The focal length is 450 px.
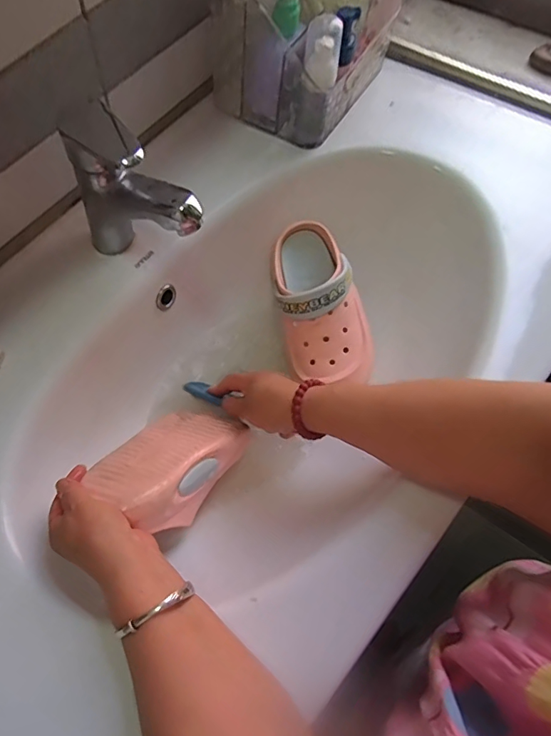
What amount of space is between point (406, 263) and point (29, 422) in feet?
1.55

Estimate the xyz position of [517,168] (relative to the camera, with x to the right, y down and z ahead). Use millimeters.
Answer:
(248, -200, 573)

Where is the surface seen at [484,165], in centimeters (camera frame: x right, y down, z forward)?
(21.5, -20.5, 57.3)

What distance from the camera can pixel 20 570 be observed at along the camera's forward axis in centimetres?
30.3

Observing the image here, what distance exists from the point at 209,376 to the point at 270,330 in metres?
0.10

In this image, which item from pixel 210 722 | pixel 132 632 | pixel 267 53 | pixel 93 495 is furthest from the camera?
pixel 267 53

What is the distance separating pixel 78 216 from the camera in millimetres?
489

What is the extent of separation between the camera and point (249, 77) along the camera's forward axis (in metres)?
0.55

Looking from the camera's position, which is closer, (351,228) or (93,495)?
(93,495)

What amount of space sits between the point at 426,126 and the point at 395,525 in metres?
0.45

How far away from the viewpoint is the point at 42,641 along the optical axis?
0.28 m

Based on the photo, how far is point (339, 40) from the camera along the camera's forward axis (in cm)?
50.8

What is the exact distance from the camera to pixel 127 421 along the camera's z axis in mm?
470

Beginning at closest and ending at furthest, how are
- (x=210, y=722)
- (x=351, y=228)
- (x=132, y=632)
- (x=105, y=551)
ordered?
(x=210, y=722), (x=132, y=632), (x=105, y=551), (x=351, y=228)

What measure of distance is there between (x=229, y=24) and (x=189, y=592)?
54.7 cm

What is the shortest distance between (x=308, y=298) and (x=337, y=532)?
25.4cm

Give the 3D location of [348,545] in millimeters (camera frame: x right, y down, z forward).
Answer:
(56, 145, 349)

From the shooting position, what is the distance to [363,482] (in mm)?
413

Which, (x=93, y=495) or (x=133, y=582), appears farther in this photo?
(x=93, y=495)

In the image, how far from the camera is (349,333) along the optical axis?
53.6 centimetres

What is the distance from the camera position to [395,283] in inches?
24.45

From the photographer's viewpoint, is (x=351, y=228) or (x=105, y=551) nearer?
(x=105, y=551)

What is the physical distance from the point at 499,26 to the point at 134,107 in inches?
18.18
